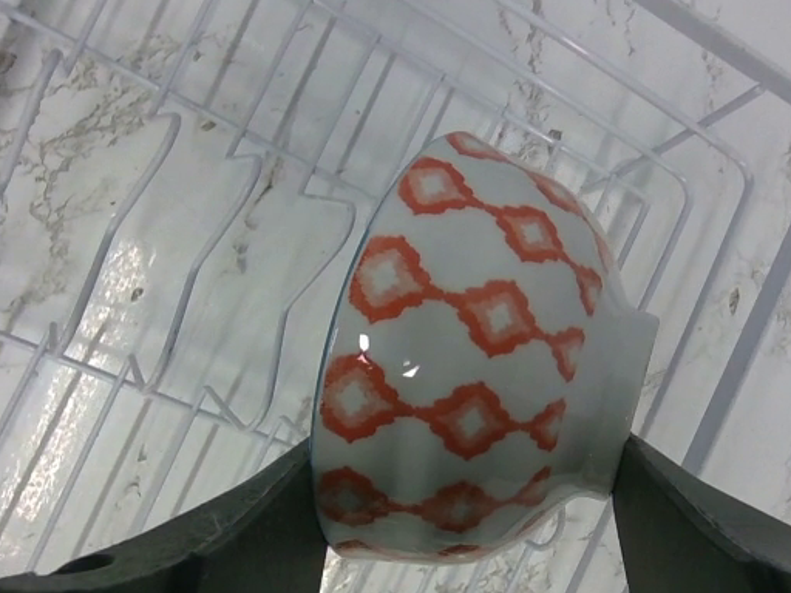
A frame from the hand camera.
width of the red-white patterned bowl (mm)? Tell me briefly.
Roughly 69 mm.
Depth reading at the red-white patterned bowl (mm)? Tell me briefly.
The camera is 116 mm from the red-white patterned bowl.
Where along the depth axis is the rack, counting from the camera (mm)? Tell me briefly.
Looks like 257 mm.
